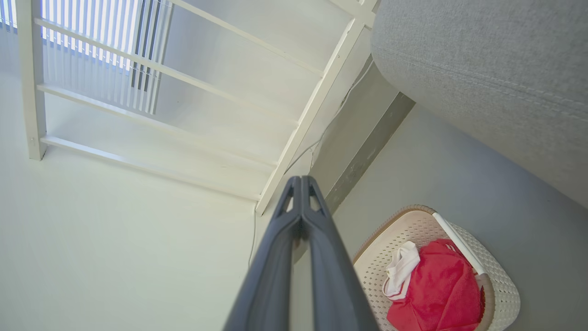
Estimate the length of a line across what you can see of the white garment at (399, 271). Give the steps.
True size ≈ 12.1 cm
Edge pixels: (389, 298), (411, 242)
Size in the image = √((411 − 389)² + (298 − 242)²) = 60 px
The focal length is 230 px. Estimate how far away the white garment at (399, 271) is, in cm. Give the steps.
Depth = focal length × true size ÷ size in the image = 230 × 12.1 ÷ 60 = 46.4 cm
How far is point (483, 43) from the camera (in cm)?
17.6
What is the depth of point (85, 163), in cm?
80.8
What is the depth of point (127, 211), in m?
0.832
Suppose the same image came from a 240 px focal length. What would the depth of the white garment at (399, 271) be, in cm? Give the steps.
Depth = focal length × true size ÷ size in the image = 240 × 12.1 ÷ 60 = 48.4 cm
